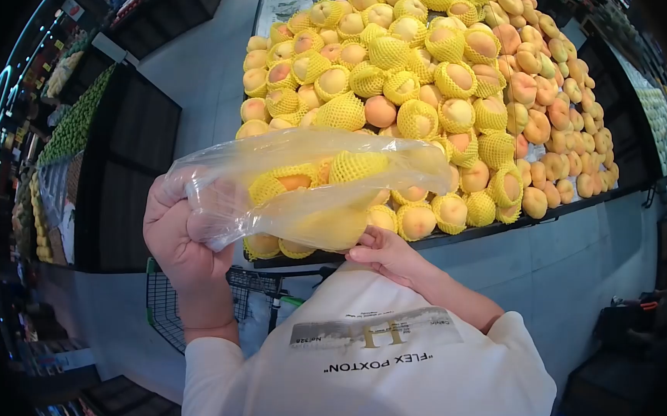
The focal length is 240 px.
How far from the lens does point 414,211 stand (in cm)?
49.0

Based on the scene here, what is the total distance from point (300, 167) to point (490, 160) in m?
0.42

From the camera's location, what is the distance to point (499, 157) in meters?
0.43

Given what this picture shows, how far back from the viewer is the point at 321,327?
0.26 meters

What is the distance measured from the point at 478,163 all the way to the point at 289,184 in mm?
419

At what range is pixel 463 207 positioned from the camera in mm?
492

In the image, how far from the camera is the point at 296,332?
0.25 m

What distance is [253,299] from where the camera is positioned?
3.413 feet

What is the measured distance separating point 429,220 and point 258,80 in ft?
1.99

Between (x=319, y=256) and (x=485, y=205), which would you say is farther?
(x=319, y=256)

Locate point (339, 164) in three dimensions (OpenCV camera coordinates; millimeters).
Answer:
(8, -63, 337)

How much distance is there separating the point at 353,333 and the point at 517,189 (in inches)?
18.72

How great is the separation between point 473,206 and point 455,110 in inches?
8.69

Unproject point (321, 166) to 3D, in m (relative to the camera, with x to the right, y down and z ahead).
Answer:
(-0.021, -0.070, 0.400)

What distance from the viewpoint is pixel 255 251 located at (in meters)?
0.52

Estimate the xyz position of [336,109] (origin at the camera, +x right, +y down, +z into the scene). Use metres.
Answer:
(0.007, -0.204, 0.459)

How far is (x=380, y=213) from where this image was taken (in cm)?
50.3

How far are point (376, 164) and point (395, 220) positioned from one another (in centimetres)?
21.7

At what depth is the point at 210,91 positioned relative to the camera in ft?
5.36
